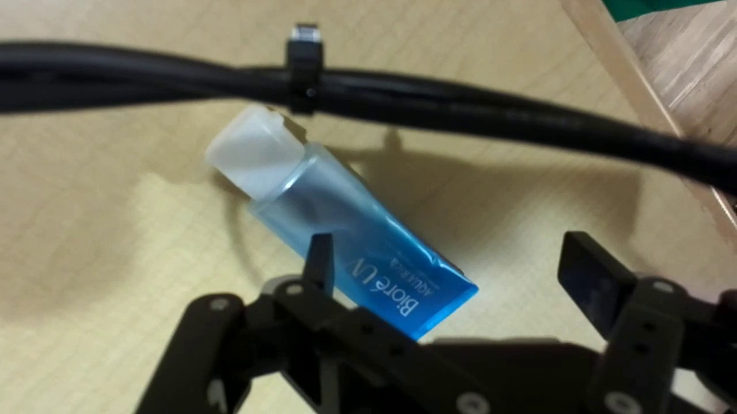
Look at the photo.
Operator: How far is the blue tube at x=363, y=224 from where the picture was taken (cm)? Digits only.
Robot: 18.5
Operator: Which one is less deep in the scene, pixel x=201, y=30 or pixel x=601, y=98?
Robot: pixel x=201, y=30
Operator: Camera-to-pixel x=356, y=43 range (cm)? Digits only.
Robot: 18.1
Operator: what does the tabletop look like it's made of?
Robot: It looks like light wood or a wood-grain laminate.
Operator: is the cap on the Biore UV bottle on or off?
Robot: on, closed
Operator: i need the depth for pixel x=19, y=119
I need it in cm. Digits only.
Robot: 15.7
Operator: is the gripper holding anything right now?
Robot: No, the jaws are open with nothing gripped between them.
